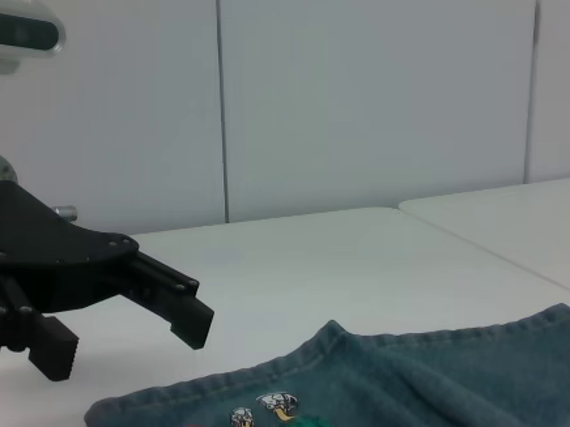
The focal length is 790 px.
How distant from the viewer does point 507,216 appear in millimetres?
880

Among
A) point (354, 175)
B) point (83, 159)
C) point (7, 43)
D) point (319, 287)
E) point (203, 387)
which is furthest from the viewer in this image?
point (354, 175)

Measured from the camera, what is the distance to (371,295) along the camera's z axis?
66.5 centimetres

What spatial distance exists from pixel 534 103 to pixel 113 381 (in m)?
0.661

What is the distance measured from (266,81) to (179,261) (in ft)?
0.759

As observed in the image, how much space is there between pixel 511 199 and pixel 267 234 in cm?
31.0

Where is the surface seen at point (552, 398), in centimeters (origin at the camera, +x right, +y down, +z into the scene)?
(16.1, 11.2, 49.3)

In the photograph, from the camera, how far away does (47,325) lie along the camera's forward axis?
0.353 m

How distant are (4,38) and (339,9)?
1.645 feet

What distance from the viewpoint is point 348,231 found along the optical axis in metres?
0.834

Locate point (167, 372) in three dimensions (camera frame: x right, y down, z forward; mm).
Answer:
(-79, 108, 539)

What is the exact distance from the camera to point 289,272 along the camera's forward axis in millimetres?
720

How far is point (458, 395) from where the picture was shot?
455mm

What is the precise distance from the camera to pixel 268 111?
34.20 inches

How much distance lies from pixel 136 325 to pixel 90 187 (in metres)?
0.259

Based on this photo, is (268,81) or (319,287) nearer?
(319,287)

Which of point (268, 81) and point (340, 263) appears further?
point (268, 81)

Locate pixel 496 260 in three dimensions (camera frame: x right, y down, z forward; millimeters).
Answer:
(193, 43, 740)

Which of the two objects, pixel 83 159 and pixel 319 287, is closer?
pixel 319 287

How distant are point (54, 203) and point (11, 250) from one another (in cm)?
44.9

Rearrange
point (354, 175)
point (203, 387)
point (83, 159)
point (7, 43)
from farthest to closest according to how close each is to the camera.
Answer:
point (354, 175) > point (83, 159) > point (203, 387) > point (7, 43)

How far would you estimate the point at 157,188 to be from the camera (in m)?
0.852

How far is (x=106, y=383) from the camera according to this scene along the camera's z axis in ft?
1.726
